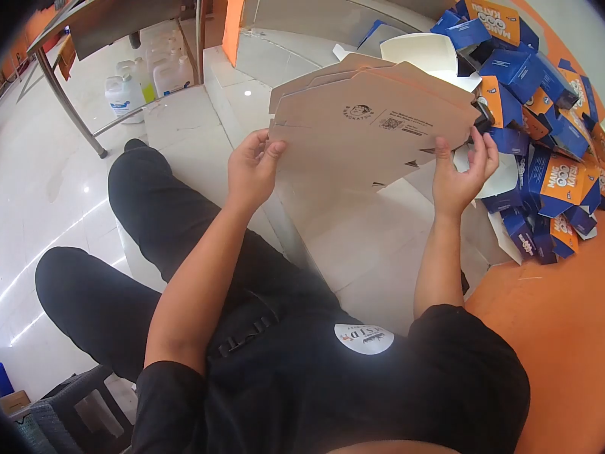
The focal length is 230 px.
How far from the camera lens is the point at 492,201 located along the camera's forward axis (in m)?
0.436

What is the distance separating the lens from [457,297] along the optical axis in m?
0.336

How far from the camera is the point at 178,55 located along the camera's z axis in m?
0.742

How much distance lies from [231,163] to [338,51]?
416 mm

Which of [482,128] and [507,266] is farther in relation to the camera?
[507,266]

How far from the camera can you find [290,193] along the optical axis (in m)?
0.491

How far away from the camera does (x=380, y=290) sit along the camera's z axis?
0.497 metres

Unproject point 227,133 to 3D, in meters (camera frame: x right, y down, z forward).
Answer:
(-0.236, -0.292, 0.664)

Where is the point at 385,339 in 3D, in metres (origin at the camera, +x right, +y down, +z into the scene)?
(0.098, 0.135, 0.244)

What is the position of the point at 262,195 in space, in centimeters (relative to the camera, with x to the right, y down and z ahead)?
(-5.9, -4.5, 33.4)

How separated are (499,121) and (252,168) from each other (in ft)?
1.731

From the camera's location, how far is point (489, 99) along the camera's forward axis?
34.0 cm

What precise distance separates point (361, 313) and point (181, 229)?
1.293ft

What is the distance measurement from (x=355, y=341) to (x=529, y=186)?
0.578 m

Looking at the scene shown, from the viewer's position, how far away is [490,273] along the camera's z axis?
565mm

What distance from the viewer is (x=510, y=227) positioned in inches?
16.60

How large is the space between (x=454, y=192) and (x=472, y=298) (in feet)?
1.523

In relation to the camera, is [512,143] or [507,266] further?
[507,266]

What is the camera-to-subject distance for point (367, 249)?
1.677 ft

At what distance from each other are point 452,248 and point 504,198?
272 millimetres
